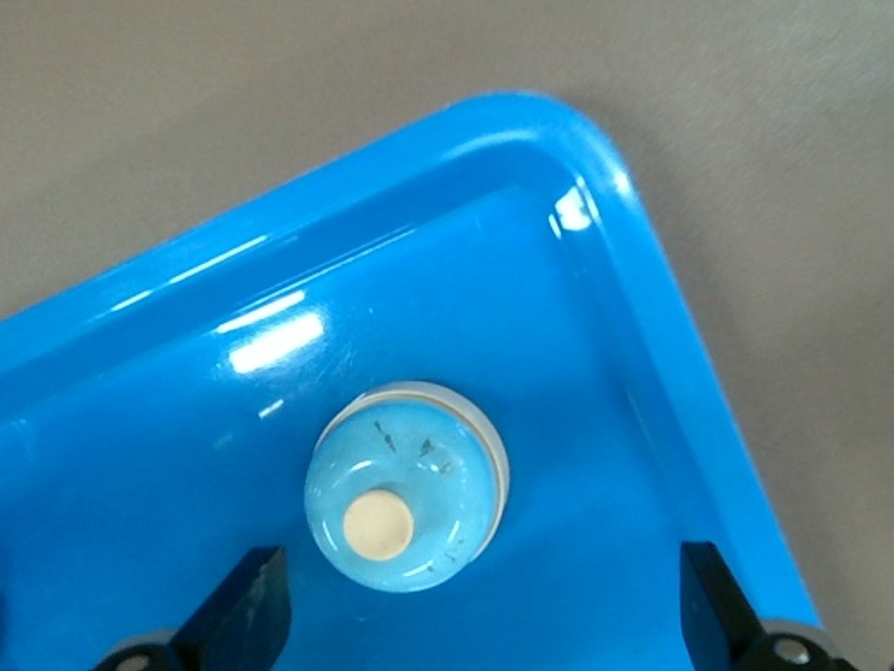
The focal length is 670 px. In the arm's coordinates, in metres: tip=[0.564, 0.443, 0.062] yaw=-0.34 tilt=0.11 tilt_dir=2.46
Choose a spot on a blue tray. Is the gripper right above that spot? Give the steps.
Blue tray: pixel (475, 254)
Going straight down, the gripper lands at: (508, 487)
Gap right in the picture ≈ -0.011 m
Gap up in the picture ≈ 0.074 m
Picture right, in the arm's axes = (cos(yaw), sin(yaw)) = (cos(-0.34), sin(-0.34)) = (0.943, -0.333)
Picture up, in the arm's axes = (-sin(yaw), cos(yaw)) = (0.333, 0.943)
Move = gap right · picture right + gap up · picture up = -0.011 · (0.943, -0.333) + 0.074 · (0.333, 0.943) = (0.014, 0.073) m
Target = tip + move = (0.564, 0.443) + (0.014, 0.073) = (0.578, 0.516) m
Length of the move = √(0.014² + 0.073²) = 0.074 m
Lined up (within 0.02 m)? 0.074 ≥ 0.02, so no
